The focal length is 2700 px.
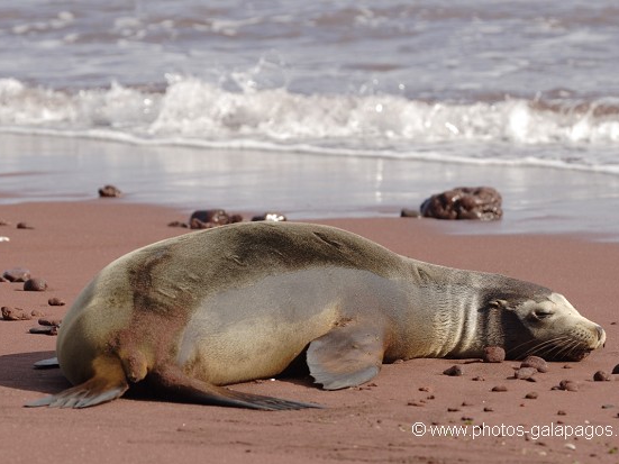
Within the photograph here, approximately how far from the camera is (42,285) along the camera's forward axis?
1413 cm

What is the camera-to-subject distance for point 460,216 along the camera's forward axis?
19.4 meters

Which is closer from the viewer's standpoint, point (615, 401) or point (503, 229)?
point (615, 401)

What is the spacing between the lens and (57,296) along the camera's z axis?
45.9ft

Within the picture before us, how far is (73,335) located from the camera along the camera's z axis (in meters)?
9.89

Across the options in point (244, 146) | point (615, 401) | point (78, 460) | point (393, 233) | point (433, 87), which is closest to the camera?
point (78, 460)

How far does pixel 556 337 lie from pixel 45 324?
2414 millimetres

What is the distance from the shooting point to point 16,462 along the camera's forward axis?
26.1 feet

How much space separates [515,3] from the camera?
48.3m

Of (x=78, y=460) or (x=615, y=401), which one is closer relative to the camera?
(x=78, y=460)

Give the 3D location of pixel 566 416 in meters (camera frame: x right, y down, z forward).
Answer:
(0.90, 0.64, 9.39)

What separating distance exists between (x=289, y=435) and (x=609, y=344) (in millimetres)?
3632

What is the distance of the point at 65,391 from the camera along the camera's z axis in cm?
954

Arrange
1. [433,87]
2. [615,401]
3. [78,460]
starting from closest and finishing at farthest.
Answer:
1. [78,460]
2. [615,401]
3. [433,87]

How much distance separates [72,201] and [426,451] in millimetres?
13158

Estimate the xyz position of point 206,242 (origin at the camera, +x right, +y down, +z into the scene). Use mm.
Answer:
(-410, 40, 10698)

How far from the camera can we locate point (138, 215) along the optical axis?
19.9 meters

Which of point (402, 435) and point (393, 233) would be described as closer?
point (402, 435)

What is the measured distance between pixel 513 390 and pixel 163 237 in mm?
7764

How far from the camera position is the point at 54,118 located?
35738mm

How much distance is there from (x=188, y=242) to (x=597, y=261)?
5.84 metres

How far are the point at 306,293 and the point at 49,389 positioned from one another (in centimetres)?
114

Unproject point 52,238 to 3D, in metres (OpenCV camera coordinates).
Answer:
(-1.70, 0.04, 17.85)
